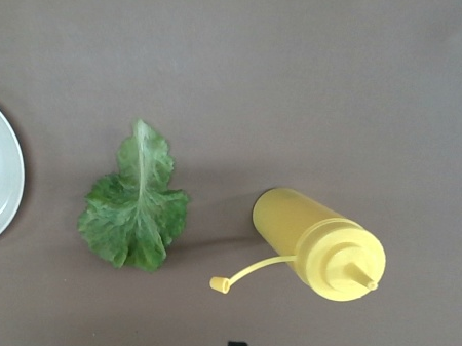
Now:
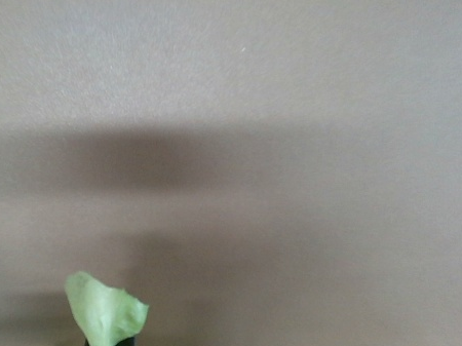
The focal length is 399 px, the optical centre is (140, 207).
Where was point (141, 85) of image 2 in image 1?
[151, 44]
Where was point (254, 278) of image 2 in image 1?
[200, 132]
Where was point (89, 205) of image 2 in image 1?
[128, 97]
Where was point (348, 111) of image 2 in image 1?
[239, 56]
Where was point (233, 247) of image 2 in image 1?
[190, 117]
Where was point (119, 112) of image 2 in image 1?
[141, 55]
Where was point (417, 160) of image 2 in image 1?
[270, 78]
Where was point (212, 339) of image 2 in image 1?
[181, 162]
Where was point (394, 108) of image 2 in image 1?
[259, 55]
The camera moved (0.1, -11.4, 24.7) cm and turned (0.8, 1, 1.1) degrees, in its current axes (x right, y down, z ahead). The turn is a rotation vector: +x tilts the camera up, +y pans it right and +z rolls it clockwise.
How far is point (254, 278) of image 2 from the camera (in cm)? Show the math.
Same point in image 1: (200, 132)
Lens distortion: small
Without the rotation = (200, 132) rotated by (-0.8, -1, -1.1) degrees = (191, 137)
Shift in y = 137 - 278 = -141 px
Pixels from centre = 137 - 207 = -70 px
Depth = (focal length × move down - pixels from centre × move ahead) / shift = (399 × (-11.4) - (-70) × 24.7) / (-141) = (-4548.6 - (-1729)) / (-141) = -2819.6 / (-141) = 20.0 cm
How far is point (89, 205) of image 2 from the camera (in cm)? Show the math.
Same point in image 1: (128, 97)
Lens distortion: small
Without the rotation = (128, 97) rotated by (-0.8, -1, -1.1) degrees = (119, 103)
Shift in y = 103 - 205 = -102 px
Pixels from centre = 103 - 207 = -104 px
Depth = (focal length × move down - pixels from centre × move ahead) / shift = (399 × (-11.4) - (-104) × 24.7) / (-102) = (-4548.6 - (-2568.8)) / (-102) = -1979.8 / (-102) = 19.4 cm
